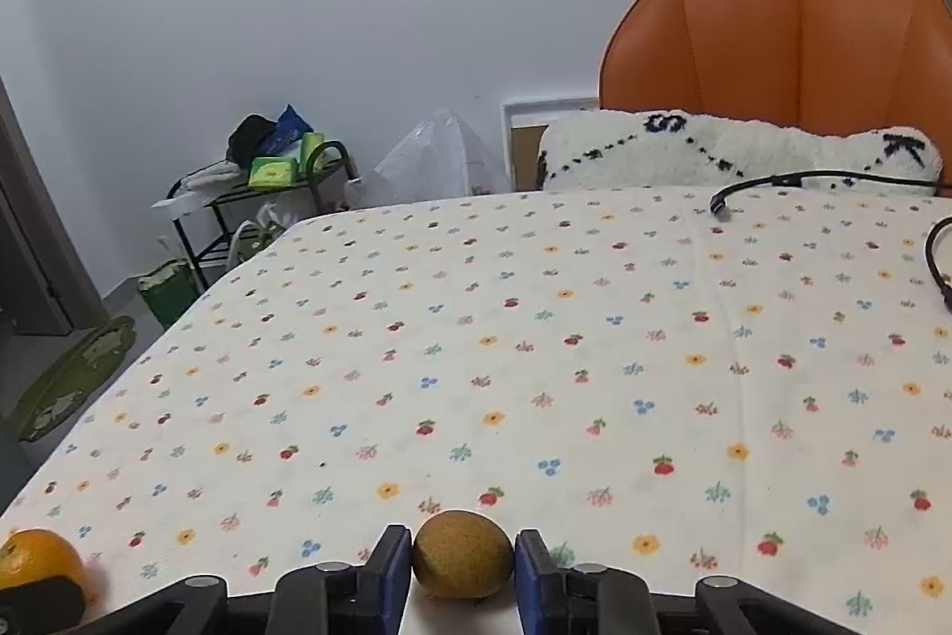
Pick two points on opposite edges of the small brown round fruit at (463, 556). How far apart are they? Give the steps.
Real size: about 2.2 cm
Endpoints: (463, 510), (463, 600)
Size in pixels = 600 - 510 = 90 px
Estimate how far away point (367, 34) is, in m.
1.461
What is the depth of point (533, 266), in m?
0.311
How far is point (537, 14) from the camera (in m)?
1.310
